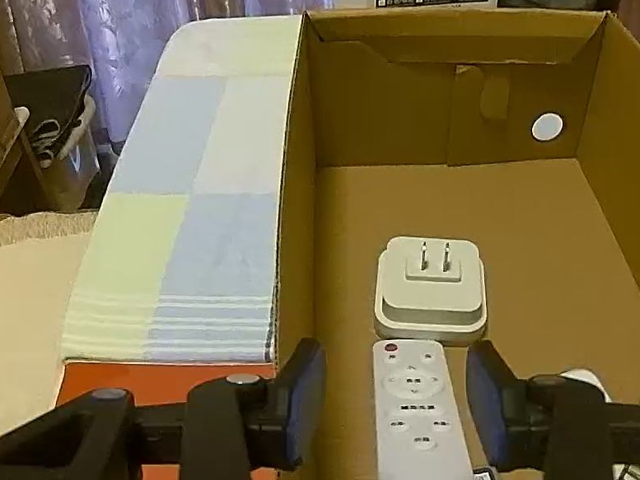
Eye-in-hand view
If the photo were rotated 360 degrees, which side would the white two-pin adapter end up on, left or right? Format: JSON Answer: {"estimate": "right"}
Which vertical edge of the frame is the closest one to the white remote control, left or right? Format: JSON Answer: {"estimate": "right"}
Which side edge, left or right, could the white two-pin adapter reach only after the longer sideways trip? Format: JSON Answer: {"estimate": "left"}
